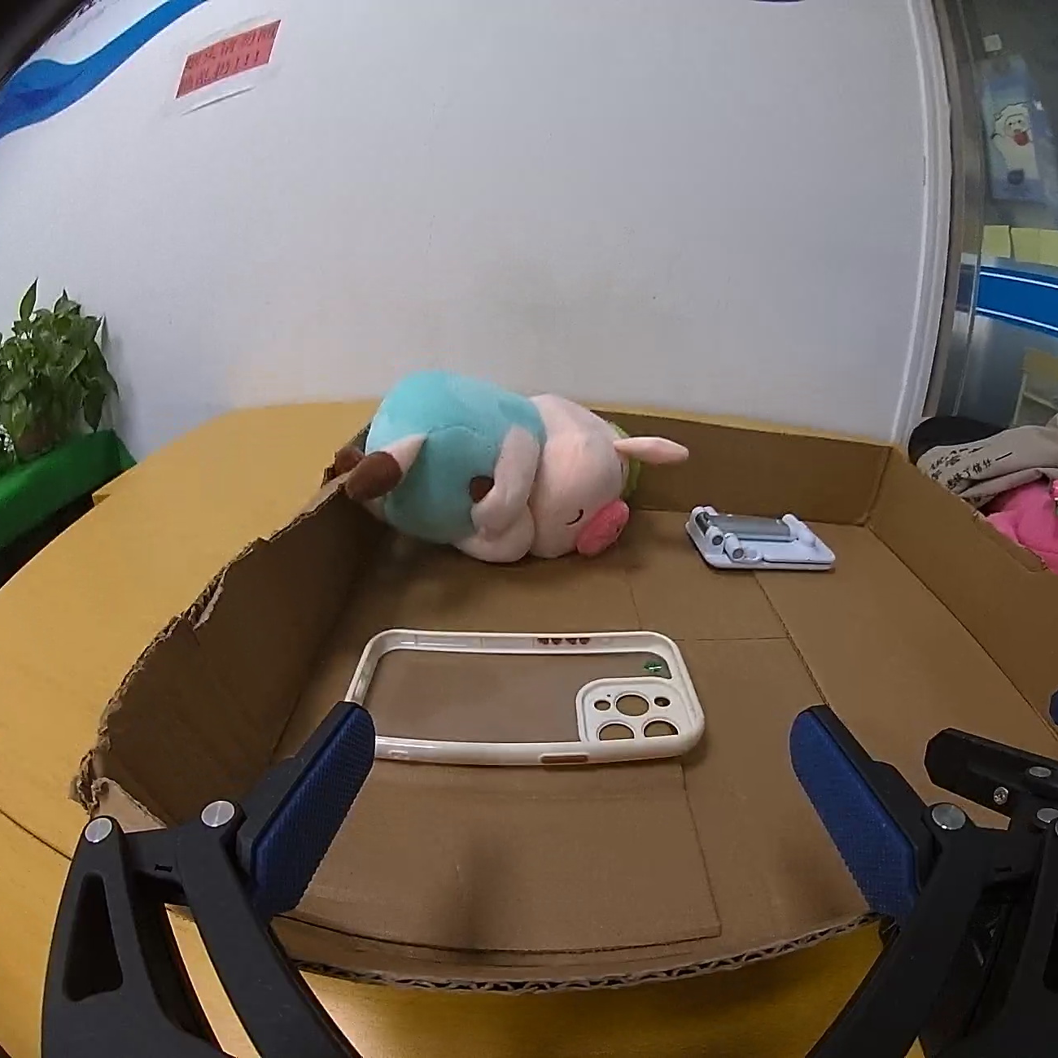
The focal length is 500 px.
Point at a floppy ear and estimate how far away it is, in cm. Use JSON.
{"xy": [651, 449], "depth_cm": 30.5}
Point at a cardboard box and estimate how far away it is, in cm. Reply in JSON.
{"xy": [515, 880], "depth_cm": 14.1}
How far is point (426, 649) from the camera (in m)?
0.23
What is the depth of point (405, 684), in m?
0.21
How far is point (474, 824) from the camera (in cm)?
15.9
